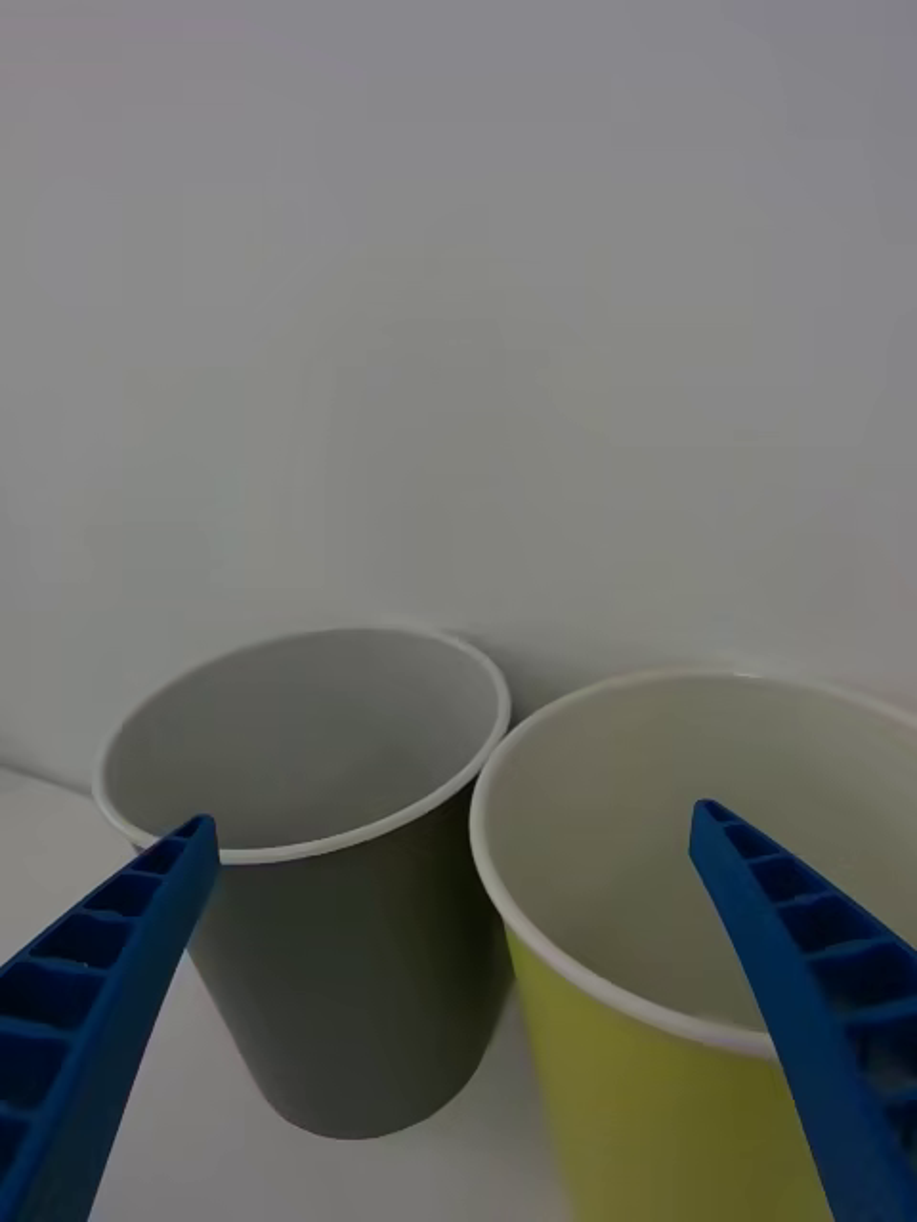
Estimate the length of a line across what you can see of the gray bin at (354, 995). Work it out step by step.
Physical size ≈ 27.9 cm
Edge pixels: (247, 648), (481, 1058)
Size in the image = √((481 − 247)² + (1058 − 648)²) = 472 px
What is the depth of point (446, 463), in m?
0.412
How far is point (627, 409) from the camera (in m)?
0.356
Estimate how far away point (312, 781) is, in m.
0.468
